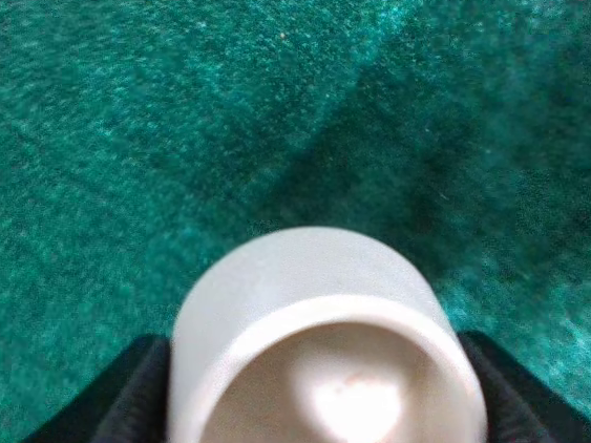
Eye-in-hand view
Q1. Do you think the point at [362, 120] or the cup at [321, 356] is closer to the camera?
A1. the cup at [321, 356]

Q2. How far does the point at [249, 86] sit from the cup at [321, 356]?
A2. 82mm

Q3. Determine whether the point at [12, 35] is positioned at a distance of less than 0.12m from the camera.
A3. no

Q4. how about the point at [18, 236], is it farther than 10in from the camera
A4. no

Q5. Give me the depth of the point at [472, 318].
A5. 191mm

